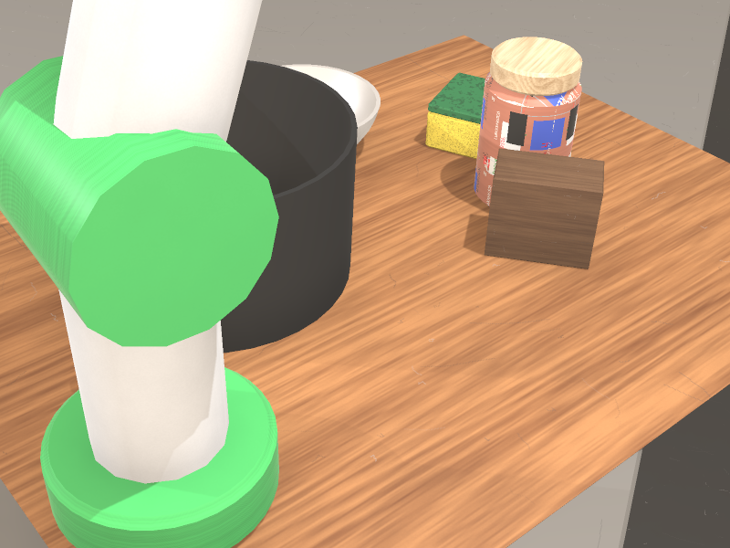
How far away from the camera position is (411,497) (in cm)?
47.3

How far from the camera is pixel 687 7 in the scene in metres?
0.951

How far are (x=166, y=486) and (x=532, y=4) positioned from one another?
66.8cm

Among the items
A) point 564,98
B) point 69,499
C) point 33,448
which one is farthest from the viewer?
point 564,98

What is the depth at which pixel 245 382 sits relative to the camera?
48.2 centimetres

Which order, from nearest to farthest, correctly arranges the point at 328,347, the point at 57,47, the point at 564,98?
1. the point at 328,347
2. the point at 564,98
3. the point at 57,47

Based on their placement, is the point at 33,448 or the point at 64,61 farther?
the point at 33,448

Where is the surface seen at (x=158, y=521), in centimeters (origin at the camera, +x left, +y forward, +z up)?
(8.5, 41.7, -10.2)

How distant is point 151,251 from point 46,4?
2.176 feet

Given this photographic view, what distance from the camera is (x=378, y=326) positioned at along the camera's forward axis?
571 millimetres

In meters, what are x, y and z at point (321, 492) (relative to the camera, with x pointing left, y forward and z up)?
(0.020, 0.474, -0.103)

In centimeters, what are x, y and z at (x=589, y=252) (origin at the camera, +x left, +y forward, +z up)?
(-13.6, 61.0, 1.3)

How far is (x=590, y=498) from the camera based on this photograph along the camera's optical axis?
0.476m

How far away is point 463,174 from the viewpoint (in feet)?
2.306

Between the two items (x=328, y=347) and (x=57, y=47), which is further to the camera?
(x=57, y=47)

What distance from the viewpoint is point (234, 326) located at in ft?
1.773

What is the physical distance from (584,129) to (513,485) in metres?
0.361

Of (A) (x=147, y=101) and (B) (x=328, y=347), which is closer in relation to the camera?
(A) (x=147, y=101)

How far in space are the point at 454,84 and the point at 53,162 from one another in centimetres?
44.1

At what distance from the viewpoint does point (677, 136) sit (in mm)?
754

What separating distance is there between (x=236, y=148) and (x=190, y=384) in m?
0.280

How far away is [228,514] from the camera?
0.430 m
